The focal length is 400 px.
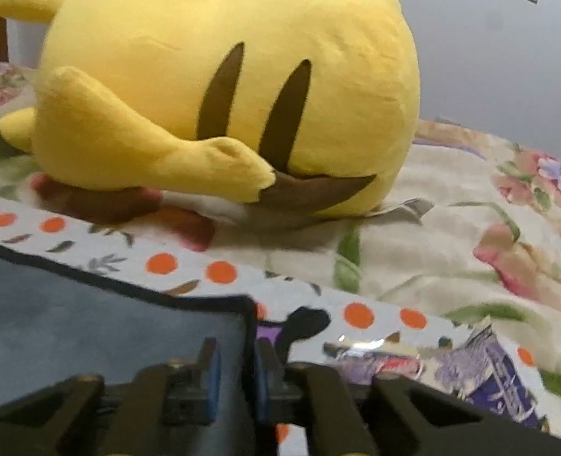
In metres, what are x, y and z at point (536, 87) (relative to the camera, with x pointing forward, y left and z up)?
(1.171, -0.922, 0.509)

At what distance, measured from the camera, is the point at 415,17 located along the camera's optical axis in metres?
1.162

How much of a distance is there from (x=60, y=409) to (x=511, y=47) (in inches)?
59.48

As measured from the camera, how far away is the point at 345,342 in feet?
0.787

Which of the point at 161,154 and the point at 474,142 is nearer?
the point at 161,154

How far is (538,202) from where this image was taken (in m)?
0.517

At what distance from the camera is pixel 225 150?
11.33 inches

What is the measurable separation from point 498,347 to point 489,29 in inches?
51.62

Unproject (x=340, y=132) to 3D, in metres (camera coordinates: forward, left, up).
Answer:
(0.305, -0.047, 0.074)

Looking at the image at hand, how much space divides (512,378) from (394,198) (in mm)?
267

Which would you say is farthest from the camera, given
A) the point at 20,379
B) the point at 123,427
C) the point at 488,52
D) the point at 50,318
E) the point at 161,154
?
the point at 488,52

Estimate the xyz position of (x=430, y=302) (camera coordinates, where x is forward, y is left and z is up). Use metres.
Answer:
(0.312, -0.124, -0.059)

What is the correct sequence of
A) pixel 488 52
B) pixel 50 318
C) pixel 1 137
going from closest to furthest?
pixel 50 318 → pixel 1 137 → pixel 488 52

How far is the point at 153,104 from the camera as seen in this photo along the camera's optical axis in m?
0.315

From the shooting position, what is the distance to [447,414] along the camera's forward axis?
7.2 cm

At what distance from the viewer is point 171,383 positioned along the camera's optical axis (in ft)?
0.290

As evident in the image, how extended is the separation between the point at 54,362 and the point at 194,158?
17.2cm

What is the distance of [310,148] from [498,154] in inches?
17.49

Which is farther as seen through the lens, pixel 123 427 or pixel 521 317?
pixel 521 317

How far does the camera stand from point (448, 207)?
446mm

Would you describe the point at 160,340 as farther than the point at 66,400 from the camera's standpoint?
Yes

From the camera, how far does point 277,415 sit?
88 mm

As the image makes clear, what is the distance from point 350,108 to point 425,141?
1.107ft
